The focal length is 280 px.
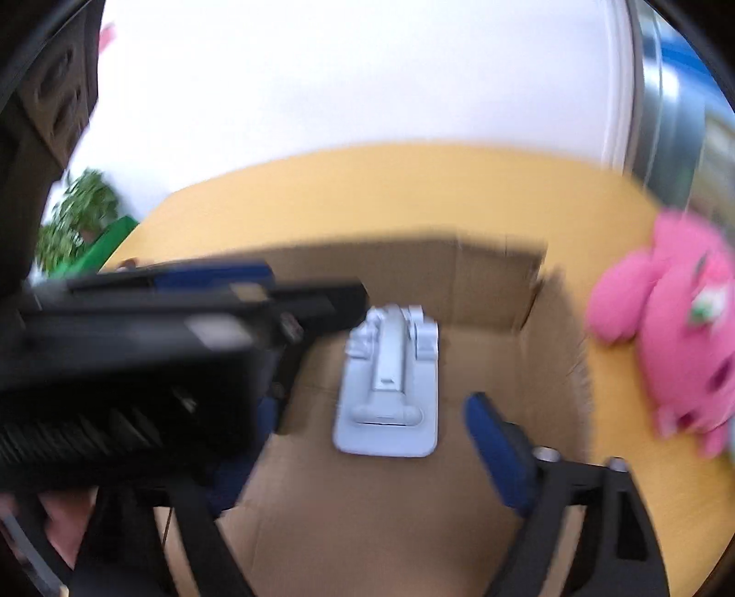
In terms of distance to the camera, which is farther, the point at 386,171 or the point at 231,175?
the point at 231,175

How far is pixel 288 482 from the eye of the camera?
7.59 inches

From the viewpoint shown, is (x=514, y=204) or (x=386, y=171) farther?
(x=386, y=171)

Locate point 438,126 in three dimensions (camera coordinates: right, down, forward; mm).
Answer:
(184, -508, 601)

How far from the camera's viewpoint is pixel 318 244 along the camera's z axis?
8.62 inches

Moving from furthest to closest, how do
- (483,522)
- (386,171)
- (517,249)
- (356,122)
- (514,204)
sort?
(356,122) > (386,171) > (514,204) > (517,249) > (483,522)

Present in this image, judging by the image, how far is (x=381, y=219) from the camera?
40.3cm

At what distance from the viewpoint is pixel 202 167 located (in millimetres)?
765

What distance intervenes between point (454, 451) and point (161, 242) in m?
0.75

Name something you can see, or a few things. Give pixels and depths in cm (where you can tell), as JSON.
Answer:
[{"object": "plant", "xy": [78, 216]}, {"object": "box", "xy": [482, 280], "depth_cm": 21.9}, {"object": "stand", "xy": [388, 386]}]

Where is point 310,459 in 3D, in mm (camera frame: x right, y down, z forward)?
(-45, 107, 203)

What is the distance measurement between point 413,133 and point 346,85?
0.22m

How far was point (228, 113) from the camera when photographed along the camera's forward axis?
60.9 centimetres

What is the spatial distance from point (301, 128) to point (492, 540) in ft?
2.98

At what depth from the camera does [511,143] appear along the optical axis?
0.56m

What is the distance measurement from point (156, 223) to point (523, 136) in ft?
3.54

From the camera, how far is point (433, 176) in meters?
0.47

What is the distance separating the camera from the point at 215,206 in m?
0.60
